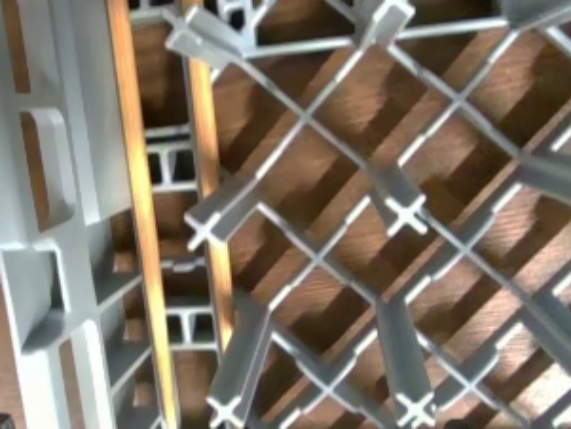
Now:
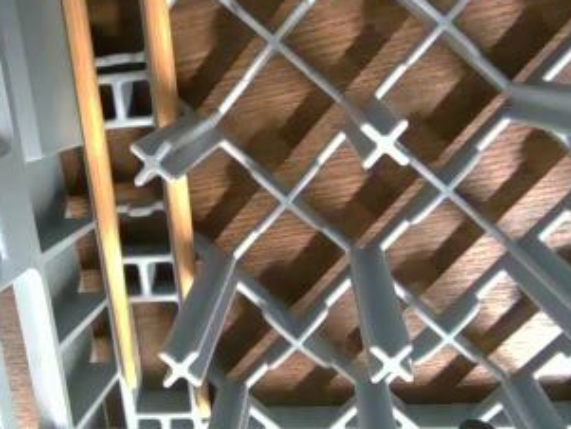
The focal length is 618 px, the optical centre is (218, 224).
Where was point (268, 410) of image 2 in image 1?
out of view
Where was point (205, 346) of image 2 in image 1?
[247, 391]
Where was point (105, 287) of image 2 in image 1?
[149, 335]
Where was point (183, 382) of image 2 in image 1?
[224, 425]
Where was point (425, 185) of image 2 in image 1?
[445, 243]
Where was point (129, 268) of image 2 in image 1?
[172, 318]
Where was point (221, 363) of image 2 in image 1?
[256, 407]
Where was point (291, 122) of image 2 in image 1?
[320, 185]
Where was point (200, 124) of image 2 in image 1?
[240, 190]
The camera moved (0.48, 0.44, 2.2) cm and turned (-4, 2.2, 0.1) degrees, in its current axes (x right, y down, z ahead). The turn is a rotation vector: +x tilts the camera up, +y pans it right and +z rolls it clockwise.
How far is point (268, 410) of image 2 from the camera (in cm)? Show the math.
In image 1: out of view, so can't triangulate
Estimated depth ≈ 25.1 cm
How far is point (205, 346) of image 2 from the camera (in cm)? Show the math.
In image 1: (247, 391)
Lens distortion: small
Without the rotation = (247, 391) rotated by (4, -2.2, -0.1) degrees = (223, 345)
Disparity in x = 223 - 205 = 18 px
Pixels from centre = 223 - 218 = 5 px
Depth = (focal length × move right - pixels from centre × move ahead) / disparity = (618 × 0.48 - 5 × 2.2) / 18 = (296.64 - 11) / 18 = 285.64 / 18 = 15.9 cm
